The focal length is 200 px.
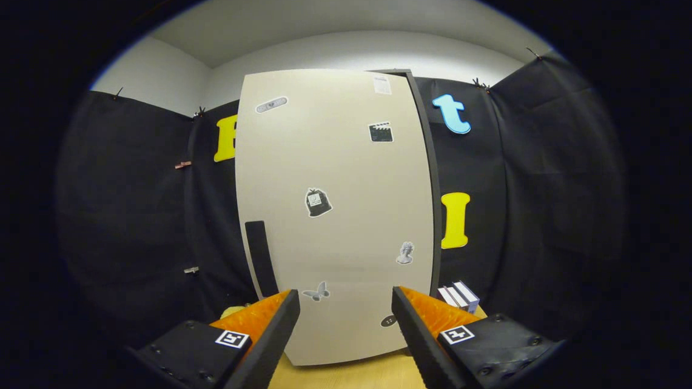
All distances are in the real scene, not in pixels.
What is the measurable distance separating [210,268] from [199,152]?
0.763 meters

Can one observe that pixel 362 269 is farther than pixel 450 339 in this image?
Yes

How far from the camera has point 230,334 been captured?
62 millimetres

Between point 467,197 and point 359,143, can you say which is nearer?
point 359,143

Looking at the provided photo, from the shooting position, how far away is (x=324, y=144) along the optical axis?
33.2 cm

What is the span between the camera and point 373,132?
34.9 centimetres

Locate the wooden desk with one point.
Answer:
[345, 386]

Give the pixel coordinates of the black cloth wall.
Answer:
[134, 223]

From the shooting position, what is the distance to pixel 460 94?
0.873 meters

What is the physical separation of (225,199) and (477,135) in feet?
4.457

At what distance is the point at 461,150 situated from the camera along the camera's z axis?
2.784 ft

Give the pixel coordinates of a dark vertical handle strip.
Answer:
[262, 256]

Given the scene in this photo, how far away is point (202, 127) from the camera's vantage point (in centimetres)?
95.2

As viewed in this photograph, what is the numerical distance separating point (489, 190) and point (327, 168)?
899mm

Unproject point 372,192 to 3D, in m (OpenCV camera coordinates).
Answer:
(0.046, -0.003, 0.341)

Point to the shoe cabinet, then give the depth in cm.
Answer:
(333,217), 32.6 cm

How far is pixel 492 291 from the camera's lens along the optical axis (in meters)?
0.763

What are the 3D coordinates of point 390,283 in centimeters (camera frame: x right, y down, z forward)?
(8.6, 19.5, 33.8)

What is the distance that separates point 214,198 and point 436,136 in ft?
3.878

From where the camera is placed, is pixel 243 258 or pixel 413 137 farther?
pixel 243 258

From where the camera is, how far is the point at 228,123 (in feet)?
3.045
